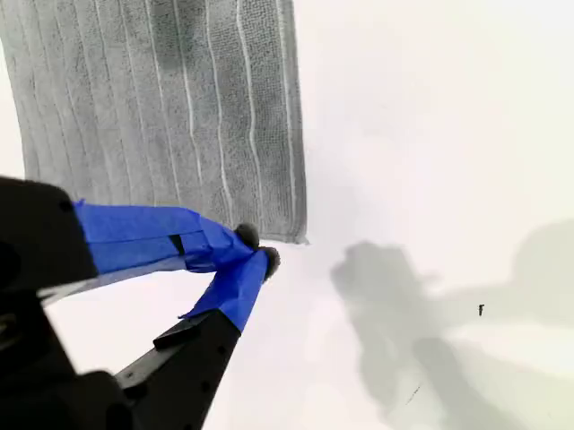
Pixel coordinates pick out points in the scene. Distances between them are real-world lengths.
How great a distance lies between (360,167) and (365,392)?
116 millimetres

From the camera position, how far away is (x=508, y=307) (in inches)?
6.41

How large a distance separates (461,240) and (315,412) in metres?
0.131

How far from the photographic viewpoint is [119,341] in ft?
1.027

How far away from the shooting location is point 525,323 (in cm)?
16.1

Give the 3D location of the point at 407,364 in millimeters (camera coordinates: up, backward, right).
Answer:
(-71, -193, 55)

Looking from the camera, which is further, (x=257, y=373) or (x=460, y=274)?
(x=257, y=373)

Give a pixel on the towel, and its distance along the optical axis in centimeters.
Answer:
[162,107], 22.9 centimeters

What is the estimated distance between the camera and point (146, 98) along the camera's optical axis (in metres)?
0.233

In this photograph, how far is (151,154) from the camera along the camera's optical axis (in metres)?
0.242

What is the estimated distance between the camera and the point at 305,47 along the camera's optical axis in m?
0.180

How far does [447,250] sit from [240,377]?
154 mm

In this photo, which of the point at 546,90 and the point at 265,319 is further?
the point at 265,319

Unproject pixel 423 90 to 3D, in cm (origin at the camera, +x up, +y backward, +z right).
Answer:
(4.9, -16.1, 5.3)

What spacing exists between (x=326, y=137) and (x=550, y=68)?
87mm

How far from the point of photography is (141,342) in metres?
0.297

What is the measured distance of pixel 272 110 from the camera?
0.635 feet

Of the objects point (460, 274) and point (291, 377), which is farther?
point (291, 377)
